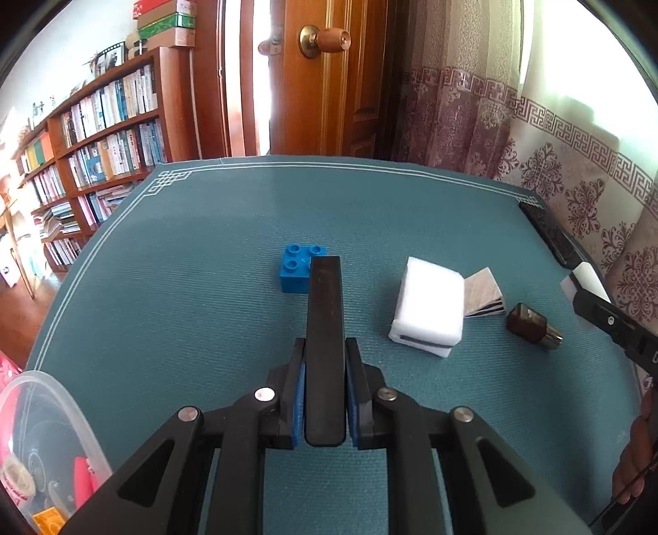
[INFO] range the blue toy brick @ (298, 270) to the small brown bottle @ (531, 323): 7.5 in.
[INFO] the flat black bar @ (325, 321) distance from viewpoint: 4.2 in.
[INFO] depth of the folded paper card @ (483, 294): 6.6 in.
[INFO] viewer distance to the blue toy brick @ (298, 270): 6.9 in.
[INFO] the spot at (112, 277) range from camera: 7.4 in.
[INFO] depth difference (the spot at (510, 332) farther than the spot at (318, 275)): 1.7 in.
[INFO] depth excess of the spot at (499, 172) over the spot at (467, 385): 9.2 in.
